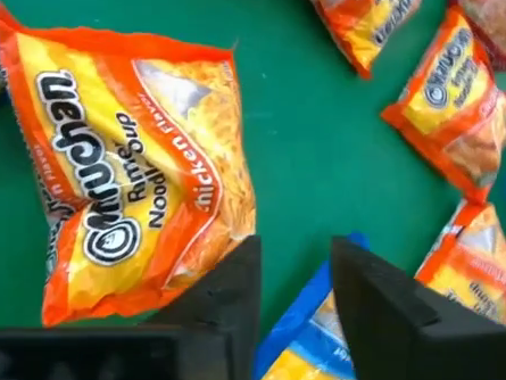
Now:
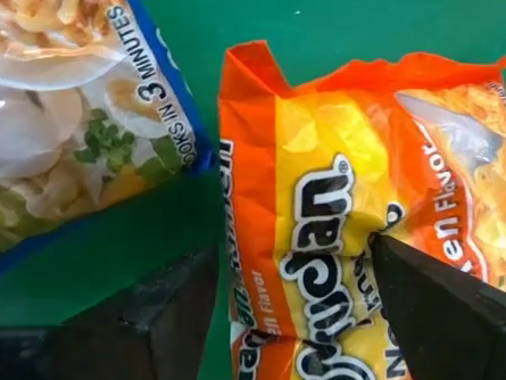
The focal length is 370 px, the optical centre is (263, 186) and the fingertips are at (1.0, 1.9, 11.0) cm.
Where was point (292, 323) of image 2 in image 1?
[70, 185]
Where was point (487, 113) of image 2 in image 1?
[208, 76]
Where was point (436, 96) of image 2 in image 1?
[174, 64]
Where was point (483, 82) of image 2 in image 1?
[217, 60]
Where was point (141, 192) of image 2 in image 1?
out of view
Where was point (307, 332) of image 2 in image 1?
[81, 192]
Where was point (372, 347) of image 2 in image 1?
[141, 210]
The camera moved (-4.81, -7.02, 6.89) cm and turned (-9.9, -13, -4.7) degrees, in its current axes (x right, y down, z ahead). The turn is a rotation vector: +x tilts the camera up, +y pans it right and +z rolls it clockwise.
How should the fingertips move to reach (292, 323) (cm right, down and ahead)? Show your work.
In image 1: (70, 185)
Lens distortion: small
With the camera's turn undone = (70, 185) rotated by (9.9, 13, 4.7) degrees = (168, 111)
Shift in y = 111 − 323 = -212 px
Pixels from centre = 111 − 186 = -75 px
Depth = (focal length × move down − pixels from centre × move ahead) ÷ shift = (370 × (-7.02) − (-75) × 6.89) ÷ (-212) = (-2597.4 − (-516.75)) ÷ (-212) = -2080.65 ÷ (-212) = 9.8 cm
Right of the camera = (x − centre x) × depth ÷ focal length = (292 − 263) × 9.8 ÷ 370 = 0.8 cm
Down from the camera = (y − centre y) × depth ÷ focal length = (323 − 186) × 9.8 ÷ 370 = 3.6 cm
Offset = (right, down, depth) − fingertips = (0.8, 3.6, 9.8) − (1.0, 1.9, 11.0) = (-0.2, 1.7, -1.2) cm
If I closed now, would that point be between the fingertips? maybe
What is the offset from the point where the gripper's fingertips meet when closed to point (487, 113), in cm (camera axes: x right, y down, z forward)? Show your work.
In image 1: (208, 76)
Lens distortion: small
With the camera's turn undone = (208, 76) rotated by (9.9, 13, 4.7) degrees = (304, 2)
Shift in x = 304 − 487 = -183 px
Pixels from centre = 304 − 263 = 41 px
Depth = (focal length × move right − pixels from centre × move ahead) ÷ shift = (370 × (-4.81) − 41 × 6.89) ÷ (-183) = (-1779.7 − 282.49) ÷ (-183) = -2062.19 ÷ (-183) = 11.3 cm
Right of the camera = (x − centre x) × depth ÷ focal length = (487 − 263) × 11.3 ÷ 370 = 6.8 cm
Down from the camera = (y − centre y) × depth ÷ focal length = (113 − 186) × 11.3 ÷ 370 = -2.2 cm
Offset = (right, down, depth) − fingertips = (6.8, -2.2, 11.3) − (1.0, 1.9, 11.0) = (5.8, -4.1, 0.3) cm
If I closed now, would that point be between the fingertips? no
